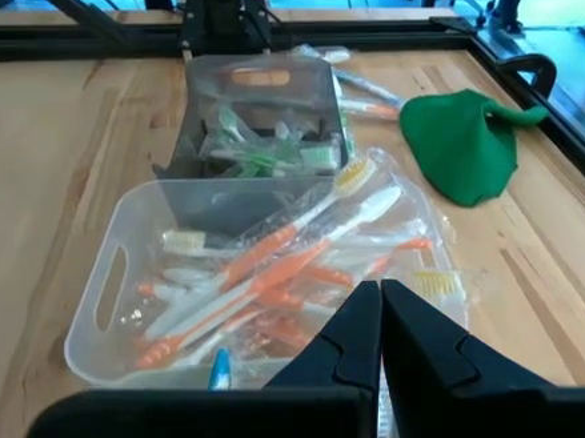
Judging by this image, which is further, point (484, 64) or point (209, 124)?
point (484, 64)

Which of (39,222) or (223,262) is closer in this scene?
(223,262)

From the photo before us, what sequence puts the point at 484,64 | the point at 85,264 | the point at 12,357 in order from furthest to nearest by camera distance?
the point at 484,64 → the point at 85,264 → the point at 12,357

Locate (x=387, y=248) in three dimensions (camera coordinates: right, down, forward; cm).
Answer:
(5.6, 1.7, 25.0)

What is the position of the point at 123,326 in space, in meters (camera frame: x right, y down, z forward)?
(-0.099, 0.064, 0.266)

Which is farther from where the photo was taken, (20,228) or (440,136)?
(440,136)

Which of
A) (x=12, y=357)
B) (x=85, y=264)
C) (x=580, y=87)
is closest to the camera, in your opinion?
(x=12, y=357)

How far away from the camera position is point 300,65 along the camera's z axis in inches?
17.97

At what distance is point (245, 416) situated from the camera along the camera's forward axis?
0.03m

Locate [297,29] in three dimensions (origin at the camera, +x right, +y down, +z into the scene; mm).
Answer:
(10, -286, 653)

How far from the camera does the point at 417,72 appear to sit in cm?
58.8

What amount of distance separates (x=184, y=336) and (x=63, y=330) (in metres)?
0.11

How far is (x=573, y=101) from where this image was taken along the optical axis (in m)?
2.30

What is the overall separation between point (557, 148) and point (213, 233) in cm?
39.4

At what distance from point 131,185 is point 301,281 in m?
0.23

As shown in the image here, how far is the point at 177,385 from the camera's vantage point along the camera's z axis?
197 millimetres

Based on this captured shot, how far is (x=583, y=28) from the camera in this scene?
10.018 ft

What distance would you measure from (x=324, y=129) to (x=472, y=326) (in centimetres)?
25.7

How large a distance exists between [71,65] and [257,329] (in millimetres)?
504

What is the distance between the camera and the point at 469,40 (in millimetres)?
639

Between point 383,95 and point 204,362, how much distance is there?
0.40m

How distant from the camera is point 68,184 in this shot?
0.42 metres

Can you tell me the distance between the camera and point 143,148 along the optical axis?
1.518ft
